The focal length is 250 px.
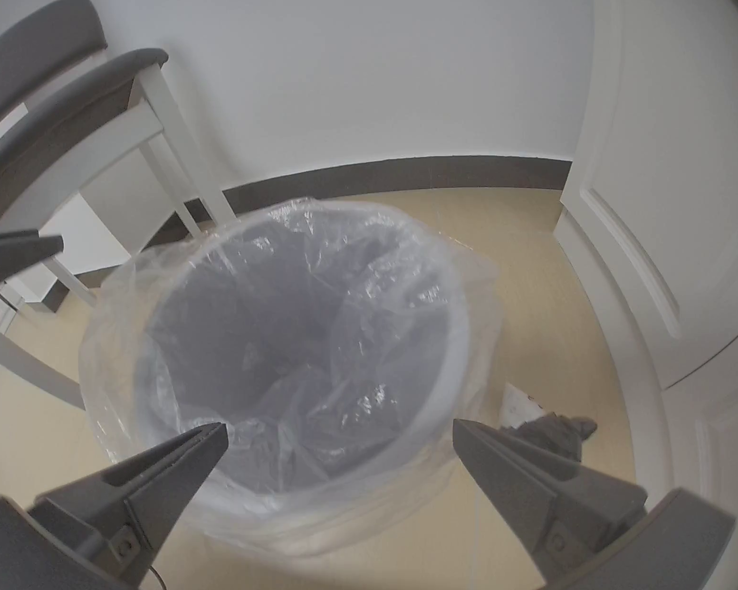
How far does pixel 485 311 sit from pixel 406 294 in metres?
0.287

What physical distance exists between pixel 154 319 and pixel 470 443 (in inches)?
8.84

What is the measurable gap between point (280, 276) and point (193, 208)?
2.447 ft

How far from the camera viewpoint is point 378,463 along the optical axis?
90 mm

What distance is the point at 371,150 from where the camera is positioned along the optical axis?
22.80 inches

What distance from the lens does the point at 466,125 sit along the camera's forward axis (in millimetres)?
514

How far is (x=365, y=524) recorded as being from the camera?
0.746ft

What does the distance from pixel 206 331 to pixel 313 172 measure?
1.862ft

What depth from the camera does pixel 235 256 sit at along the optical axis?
0.679 feet

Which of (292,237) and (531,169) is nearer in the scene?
(292,237)

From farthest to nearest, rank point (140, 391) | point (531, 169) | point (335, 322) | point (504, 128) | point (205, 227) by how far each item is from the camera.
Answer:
point (205, 227) > point (531, 169) > point (504, 128) > point (335, 322) > point (140, 391)

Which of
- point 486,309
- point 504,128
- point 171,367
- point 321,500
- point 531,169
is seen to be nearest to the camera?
point 321,500

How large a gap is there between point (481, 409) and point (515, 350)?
11.1 cm

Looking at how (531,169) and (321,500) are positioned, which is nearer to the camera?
(321,500)

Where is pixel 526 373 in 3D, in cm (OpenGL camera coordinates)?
(23.7, -11.3, -32.8)

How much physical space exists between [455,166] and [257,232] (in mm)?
583

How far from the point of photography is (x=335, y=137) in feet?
1.814

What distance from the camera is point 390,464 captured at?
89 millimetres

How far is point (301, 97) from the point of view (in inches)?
18.53

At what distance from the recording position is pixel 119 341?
1.444ft

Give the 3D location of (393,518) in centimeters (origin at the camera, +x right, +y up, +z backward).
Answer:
(3.8, -26.5, -22.9)

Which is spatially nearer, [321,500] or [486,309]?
[321,500]

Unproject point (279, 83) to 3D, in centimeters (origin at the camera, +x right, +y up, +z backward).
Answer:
(-19.1, 49.5, -43.9)
